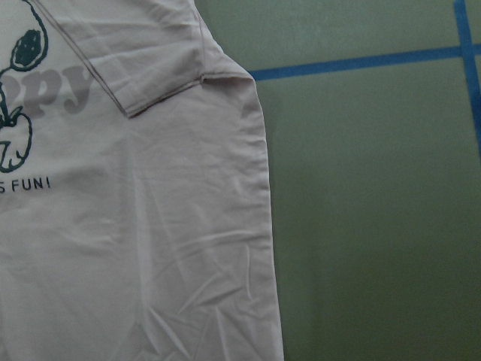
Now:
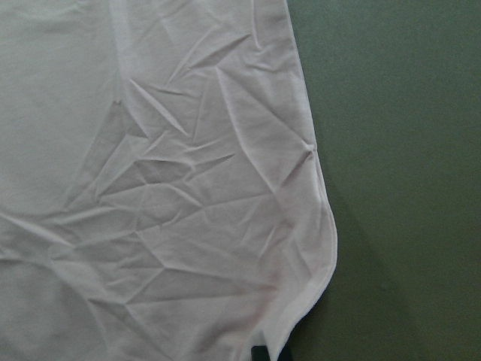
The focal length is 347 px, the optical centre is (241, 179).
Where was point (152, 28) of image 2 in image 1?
[169, 266]
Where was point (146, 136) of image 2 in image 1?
[158, 353]
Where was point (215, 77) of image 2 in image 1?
[215, 315]
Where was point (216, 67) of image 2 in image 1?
[216, 307]
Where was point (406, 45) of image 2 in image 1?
[356, 314]
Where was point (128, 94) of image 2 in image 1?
[147, 318]
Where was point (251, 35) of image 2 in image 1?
[245, 287]
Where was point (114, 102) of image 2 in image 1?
[135, 323]
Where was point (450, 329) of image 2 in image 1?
out of view
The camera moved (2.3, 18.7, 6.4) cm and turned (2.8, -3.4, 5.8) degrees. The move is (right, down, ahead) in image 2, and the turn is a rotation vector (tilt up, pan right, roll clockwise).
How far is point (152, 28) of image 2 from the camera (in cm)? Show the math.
In image 1: (169, 266)
Lens distortion: small
Without the rotation = (169, 266) rotated by (-2.8, 3.4, -5.8) degrees = (199, 289)
Parallax in y = 289 - 28 = 261 px
Pixels from centre = 289 - 179 = 110 px
Depth = (focal length * move down - pixels from centre * move ahead) / parallax = (347 * 18.7 - 110 * 6.4) / 261 = (6488.9 - 704) / 261 = 5784.9 / 261 = 22.2 cm
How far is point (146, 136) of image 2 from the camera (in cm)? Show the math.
In image 1: (158, 353)
Lens distortion: small
Without the rotation = (158, 353) rotated by (-2.8, 3.4, -5.8) degrees = (197, 379)
Parallax in y = 379 - 136 = 243 px
Pixels from centre = 379 - 179 = 200 px
Depth = (focal length * move down - pixels from centre * move ahead) / parallax = (347 * 18.7 - 200 * 6.4) / 243 = (6488.9 - 1280) / 243 = 5208.9 / 243 = 21.4 cm
